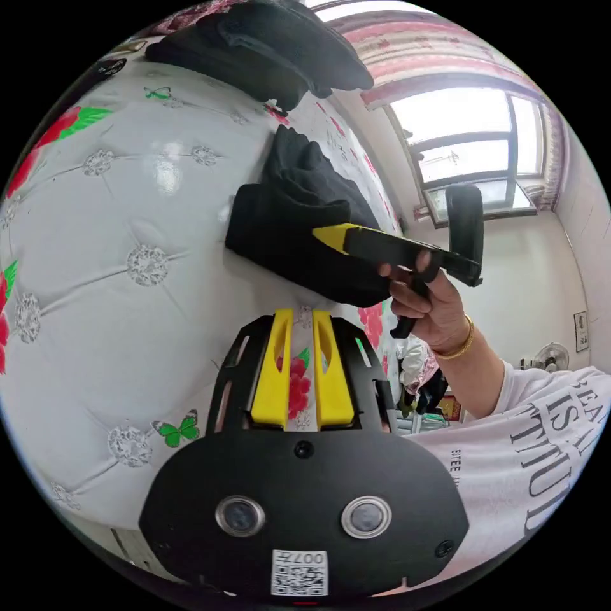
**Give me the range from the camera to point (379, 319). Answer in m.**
0.591 metres

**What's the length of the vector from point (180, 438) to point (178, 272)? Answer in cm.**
15.4 centimetres

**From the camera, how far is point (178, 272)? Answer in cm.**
14.0 centimetres

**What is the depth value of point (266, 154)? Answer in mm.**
245 millimetres

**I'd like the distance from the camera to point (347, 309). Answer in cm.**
39.9 centimetres

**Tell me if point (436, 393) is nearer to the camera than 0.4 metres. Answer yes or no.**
no

